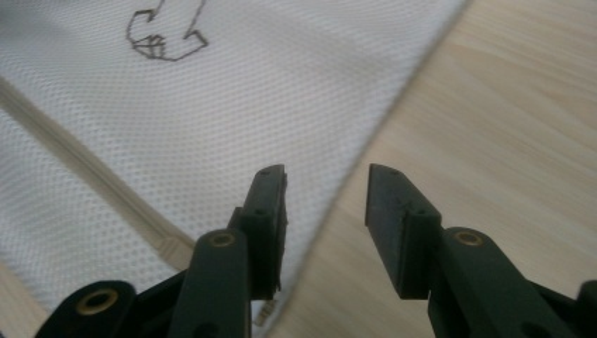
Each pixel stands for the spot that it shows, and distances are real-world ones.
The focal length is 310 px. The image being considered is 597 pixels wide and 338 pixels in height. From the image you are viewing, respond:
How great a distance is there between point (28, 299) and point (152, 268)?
3.29 inches

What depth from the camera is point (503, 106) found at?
148 mm

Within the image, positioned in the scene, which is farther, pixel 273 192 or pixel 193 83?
pixel 193 83

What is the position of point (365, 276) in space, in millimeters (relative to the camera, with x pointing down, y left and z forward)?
(48, -30, 136)

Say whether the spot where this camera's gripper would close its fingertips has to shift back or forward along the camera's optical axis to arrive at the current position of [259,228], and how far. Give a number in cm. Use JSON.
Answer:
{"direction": "back", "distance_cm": 4.0}

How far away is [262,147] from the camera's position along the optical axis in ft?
0.522

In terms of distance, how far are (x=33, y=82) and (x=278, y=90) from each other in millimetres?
161

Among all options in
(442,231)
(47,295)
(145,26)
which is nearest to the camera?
(442,231)

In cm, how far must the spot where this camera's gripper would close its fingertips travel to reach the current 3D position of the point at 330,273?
4.9

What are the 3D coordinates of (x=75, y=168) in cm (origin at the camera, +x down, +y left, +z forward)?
(0.0, 12.3, 16.8)

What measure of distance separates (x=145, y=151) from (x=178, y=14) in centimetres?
9.3

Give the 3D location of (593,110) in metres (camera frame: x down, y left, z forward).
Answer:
(-0.027, -0.136, 0.140)

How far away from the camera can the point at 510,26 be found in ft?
0.521

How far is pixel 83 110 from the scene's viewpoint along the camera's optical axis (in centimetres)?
18.1

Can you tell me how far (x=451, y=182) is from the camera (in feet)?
0.465

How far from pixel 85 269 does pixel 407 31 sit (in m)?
0.197

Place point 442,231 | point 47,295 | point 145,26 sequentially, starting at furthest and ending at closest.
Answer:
point 145,26, point 47,295, point 442,231

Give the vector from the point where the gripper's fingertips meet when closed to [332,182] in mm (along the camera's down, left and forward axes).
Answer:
(0, -8, 33)

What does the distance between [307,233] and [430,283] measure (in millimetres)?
73

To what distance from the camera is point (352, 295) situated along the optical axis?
0.443 ft

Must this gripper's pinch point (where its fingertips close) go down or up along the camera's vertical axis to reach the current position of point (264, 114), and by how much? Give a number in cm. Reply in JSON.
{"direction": "up", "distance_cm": 3.5}

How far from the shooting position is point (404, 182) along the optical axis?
3.38 inches

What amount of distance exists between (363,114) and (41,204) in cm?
17.7

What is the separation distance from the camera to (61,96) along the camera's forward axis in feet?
0.611

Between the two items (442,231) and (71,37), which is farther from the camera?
(71,37)

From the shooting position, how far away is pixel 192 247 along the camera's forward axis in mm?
136
